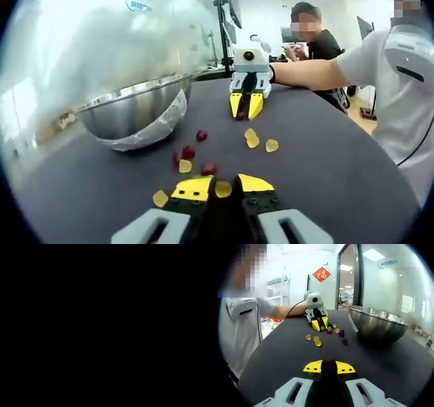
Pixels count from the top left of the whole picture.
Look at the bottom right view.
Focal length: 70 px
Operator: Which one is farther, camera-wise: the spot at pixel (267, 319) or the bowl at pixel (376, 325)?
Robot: the spot at pixel (267, 319)
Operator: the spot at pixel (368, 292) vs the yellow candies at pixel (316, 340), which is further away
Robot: the spot at pixel (368, 292)
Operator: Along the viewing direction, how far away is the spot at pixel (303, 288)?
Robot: 155.7 cm
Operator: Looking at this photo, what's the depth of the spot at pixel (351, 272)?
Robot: 156.1 cm
